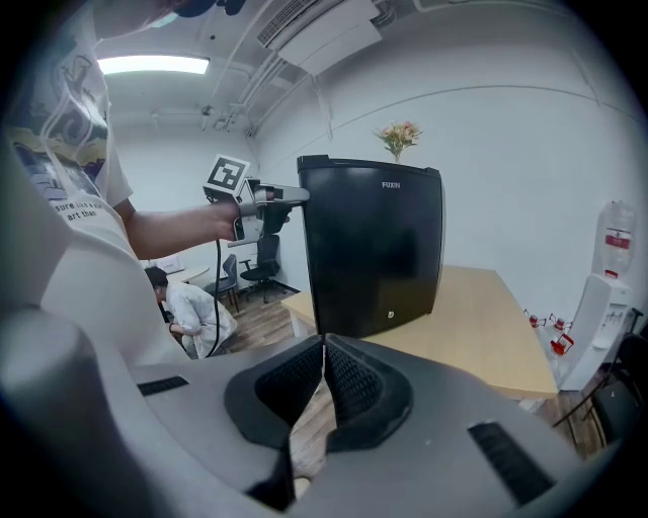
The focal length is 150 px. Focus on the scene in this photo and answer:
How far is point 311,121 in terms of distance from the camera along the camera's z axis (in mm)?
1516

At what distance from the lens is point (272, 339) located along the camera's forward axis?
1.450 m

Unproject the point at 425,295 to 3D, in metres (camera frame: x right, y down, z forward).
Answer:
(0.332, 0.119, 0.447)

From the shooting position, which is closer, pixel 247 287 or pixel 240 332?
pixel 240 332

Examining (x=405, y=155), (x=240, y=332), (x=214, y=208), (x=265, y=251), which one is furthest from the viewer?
(x=265, y=251)

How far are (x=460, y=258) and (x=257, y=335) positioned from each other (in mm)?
2016

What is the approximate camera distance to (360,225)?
1.112 ft

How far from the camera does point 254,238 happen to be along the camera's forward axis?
260mm

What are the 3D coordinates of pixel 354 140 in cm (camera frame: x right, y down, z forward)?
(29.0, -117.2, 125.8)

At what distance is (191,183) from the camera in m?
1.816

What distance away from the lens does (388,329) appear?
44.1 centimetres

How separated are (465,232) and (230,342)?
7.629 feet

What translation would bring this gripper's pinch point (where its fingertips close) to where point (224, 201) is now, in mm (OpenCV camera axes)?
(-172, -157, 128)

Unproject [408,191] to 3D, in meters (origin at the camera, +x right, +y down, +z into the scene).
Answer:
(0.215, -0.176, 0.348)

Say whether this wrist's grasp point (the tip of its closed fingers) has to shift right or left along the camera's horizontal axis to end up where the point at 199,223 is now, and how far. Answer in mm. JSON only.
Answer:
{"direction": "left", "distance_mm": 205}

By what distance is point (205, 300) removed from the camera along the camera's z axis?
1040 millimetres

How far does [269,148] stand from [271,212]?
2.720 m

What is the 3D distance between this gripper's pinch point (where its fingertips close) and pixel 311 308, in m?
0.554

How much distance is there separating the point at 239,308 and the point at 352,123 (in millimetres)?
2755

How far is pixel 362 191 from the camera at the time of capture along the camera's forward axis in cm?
32.1

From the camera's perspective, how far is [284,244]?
96.19 inches

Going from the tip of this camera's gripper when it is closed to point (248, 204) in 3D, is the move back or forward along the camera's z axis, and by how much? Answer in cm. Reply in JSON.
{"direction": "forward", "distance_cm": 12.4}

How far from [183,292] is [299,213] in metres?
1.597

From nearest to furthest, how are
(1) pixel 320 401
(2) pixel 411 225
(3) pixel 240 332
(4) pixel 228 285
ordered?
1. (2) pixel 411 225
2. (1) pixel 320 401
3. (3) pixel 240 332
4. (4) pixel 228 285

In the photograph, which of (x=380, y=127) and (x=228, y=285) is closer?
(x=380, y=127)

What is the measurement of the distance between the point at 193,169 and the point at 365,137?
8.396ft

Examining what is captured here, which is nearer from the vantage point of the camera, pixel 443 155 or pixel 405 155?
pixel 443 155
